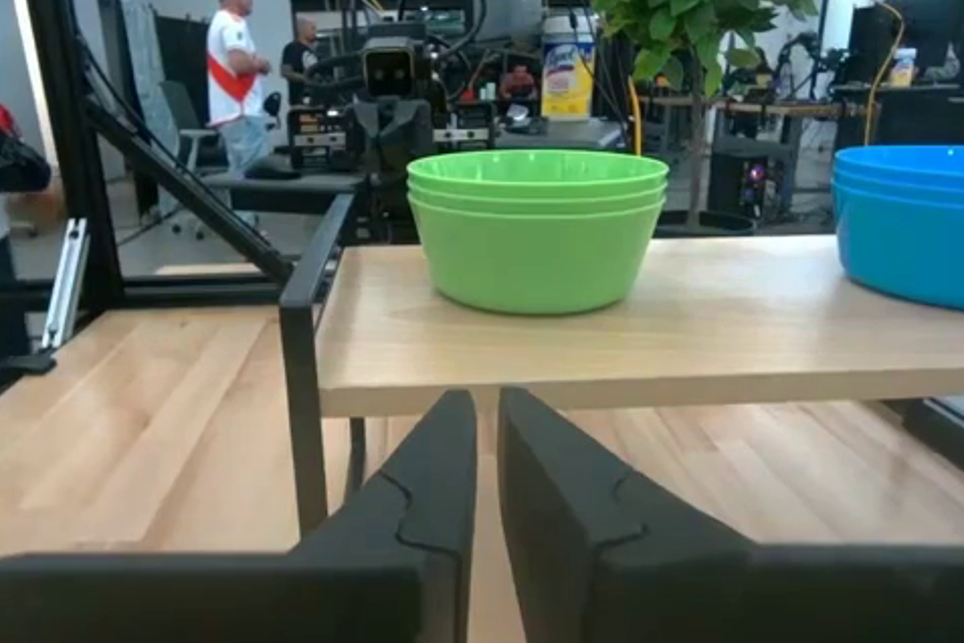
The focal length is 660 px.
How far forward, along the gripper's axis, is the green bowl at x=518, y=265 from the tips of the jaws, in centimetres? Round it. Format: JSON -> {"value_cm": 16}
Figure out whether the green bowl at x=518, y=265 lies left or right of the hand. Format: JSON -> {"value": "right"}
